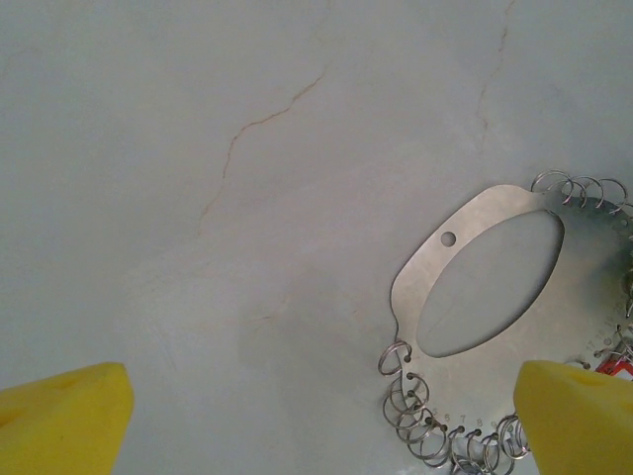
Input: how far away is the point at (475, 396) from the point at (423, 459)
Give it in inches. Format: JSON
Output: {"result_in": 1.8}
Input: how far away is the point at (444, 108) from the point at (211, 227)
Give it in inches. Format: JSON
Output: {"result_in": 6.4}
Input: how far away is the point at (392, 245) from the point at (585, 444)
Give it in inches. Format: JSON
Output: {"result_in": 6.5}
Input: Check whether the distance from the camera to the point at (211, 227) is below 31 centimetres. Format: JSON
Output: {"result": true}
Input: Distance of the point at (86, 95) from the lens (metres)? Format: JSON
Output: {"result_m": 0.242}
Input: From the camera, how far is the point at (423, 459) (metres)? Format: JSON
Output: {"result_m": 0.219}
